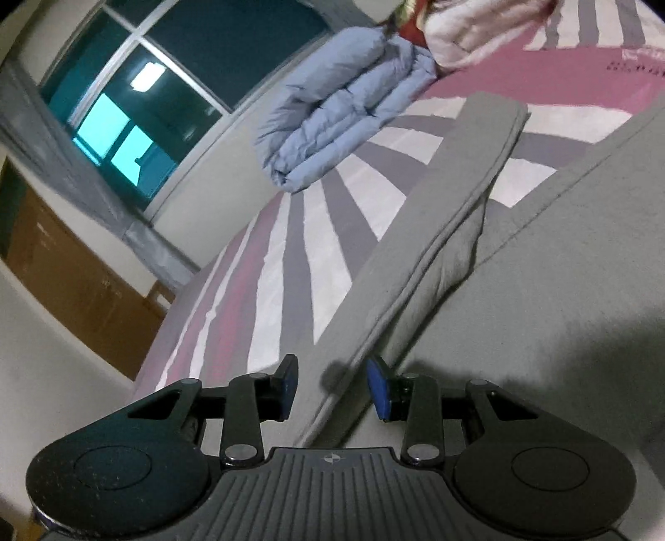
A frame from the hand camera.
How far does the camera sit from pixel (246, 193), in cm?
158.8
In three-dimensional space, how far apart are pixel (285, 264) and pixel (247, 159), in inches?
50.6
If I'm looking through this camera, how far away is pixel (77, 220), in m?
1.439
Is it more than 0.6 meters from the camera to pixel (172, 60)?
yes
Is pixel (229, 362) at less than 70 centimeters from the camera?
yes
